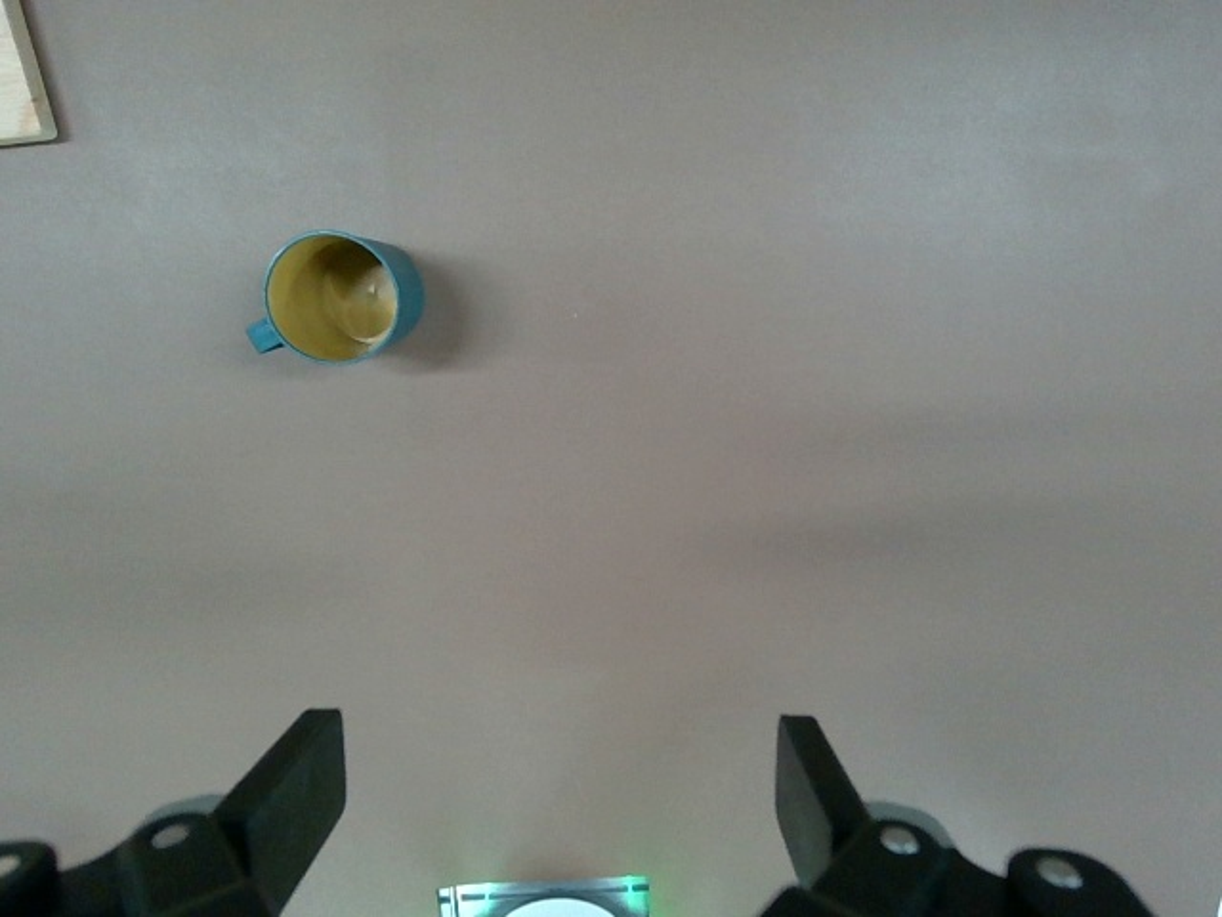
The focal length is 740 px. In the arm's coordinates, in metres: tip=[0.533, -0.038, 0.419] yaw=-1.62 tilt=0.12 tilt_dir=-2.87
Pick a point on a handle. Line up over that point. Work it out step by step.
Handle: at (260, 333)
Spot straight below the gripper: (575, 415)
Gap right in the image ≈ -0.199 m
Gap up in the image ≈ 0.071 m
Image right, in the arm's axes = (cos(yaw), sin(yaw)) = (cos(-1.62), sin(-1.62)) = (-0.049, -0.999)
Image up, in the arm's axes = (-sin(yaw), cos(yaw)) = (0.999, -0.049)
Move = gap right * image right + gap up * image up = -0.199 * (-0.049, -0.999) + 0.071 * (0.999, -0.049) = (0.081, 0.195) m
Target = tip + move = (0.533, -0.038) + (0.081, 0.195) = (0.614, 0.157) m
Distance to move = sqrt(0.081^2 + 0.195^2) = 0.211 m
Lined up before moving (within 0.02 m)? 0.211 >= 0.02, so no
